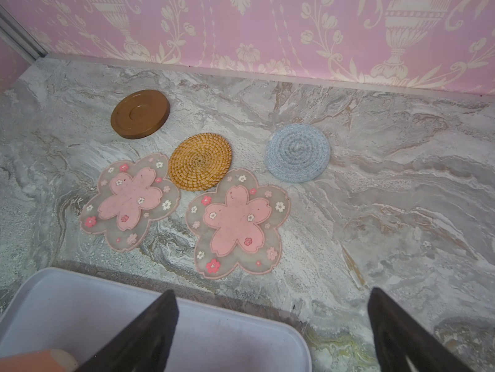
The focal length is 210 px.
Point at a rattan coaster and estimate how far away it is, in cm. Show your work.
Location: (202, 157)
Edges: (169, 161), (231, 161)
Size in the image = 231 − 169 = 62 px
Actual size ≈ 10.8 cm
Depth = focal length × actual size / size in the image = 210 × 10.8 / 62 = 36.6 cm
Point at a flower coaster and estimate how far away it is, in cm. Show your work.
Location: (235, 216)
Edges: (233, 170), (244, 269)
Size in the image = √((244 − 233)² + (269 − 170)²) = 100 px
Actual size ≈ 14.4 cm
Depth = focal length × actual size / size in the image = 210 × 14.4 / 100 = 30.2 cm
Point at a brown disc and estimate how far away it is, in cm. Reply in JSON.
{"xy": [140, 114], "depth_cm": 40.4}
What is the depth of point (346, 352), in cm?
23.0
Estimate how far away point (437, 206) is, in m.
0.290
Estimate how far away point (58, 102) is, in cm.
44.7
